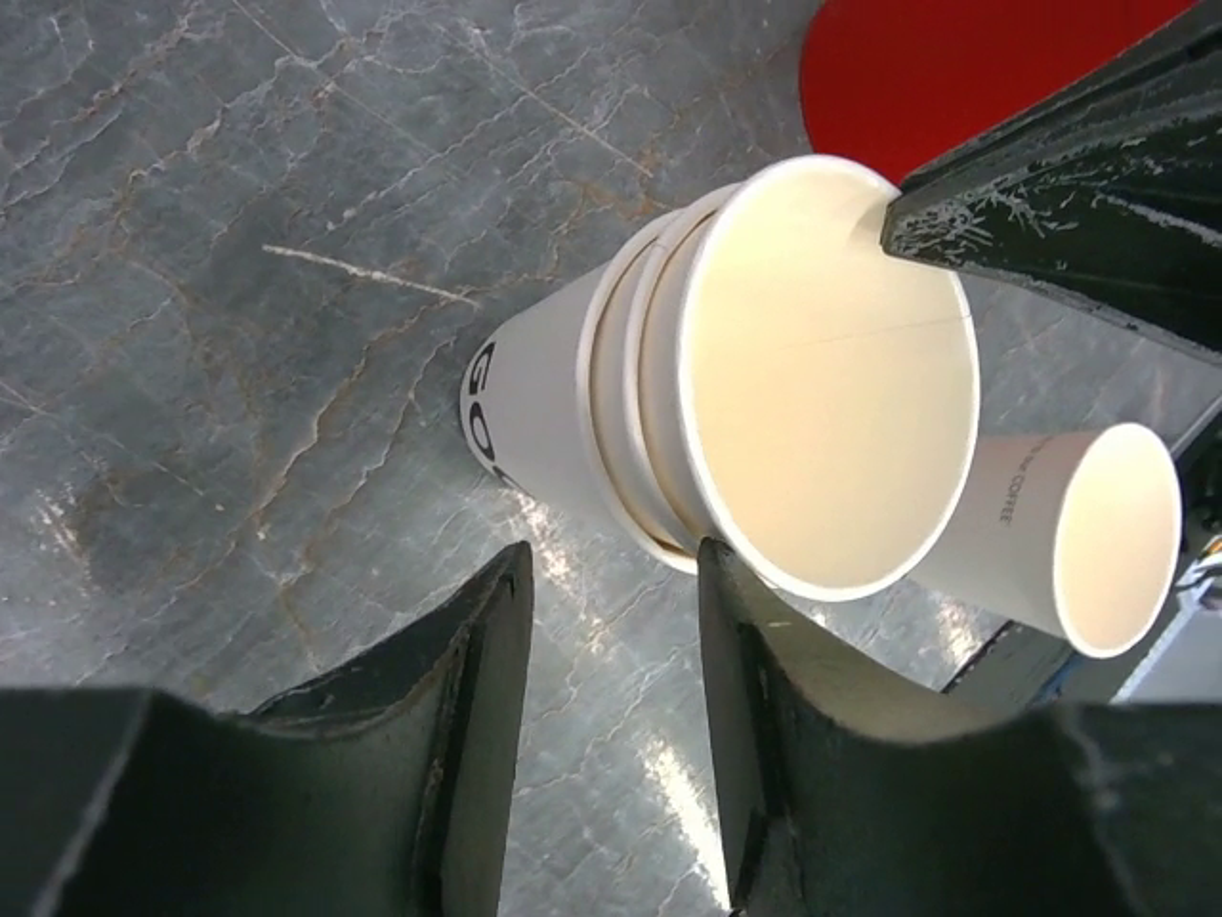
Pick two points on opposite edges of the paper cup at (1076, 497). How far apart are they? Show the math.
Real span ≈ 7.7 cm
Edge pixels: (1023, 621), (1107, 429)
Span in the image = sqrt((1107 - 1023)^2 + (621 - 429)^2) = 210 px
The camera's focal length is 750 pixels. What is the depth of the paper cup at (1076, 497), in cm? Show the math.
Distance = focal length * real span / span in the image = 750 * 7.7 / 210 = 27.5 cm
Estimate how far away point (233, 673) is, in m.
0.228
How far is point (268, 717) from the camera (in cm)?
6.8
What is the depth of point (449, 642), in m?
0.093
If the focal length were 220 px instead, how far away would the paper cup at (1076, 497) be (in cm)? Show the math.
Distance = focal length * real span / span in the image = 220 * 7.7 / 210 = 8.1 cm
